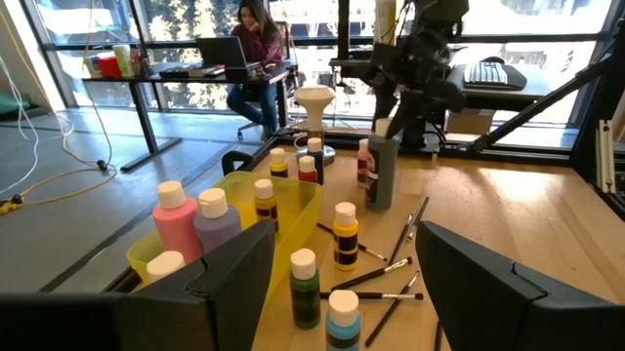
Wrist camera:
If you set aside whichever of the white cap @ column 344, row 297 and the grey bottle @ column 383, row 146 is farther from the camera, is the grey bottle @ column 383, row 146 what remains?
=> no
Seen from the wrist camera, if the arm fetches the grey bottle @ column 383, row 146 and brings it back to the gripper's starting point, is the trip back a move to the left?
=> yes
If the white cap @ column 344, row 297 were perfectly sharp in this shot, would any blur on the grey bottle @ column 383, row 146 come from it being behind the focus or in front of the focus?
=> behind the focus
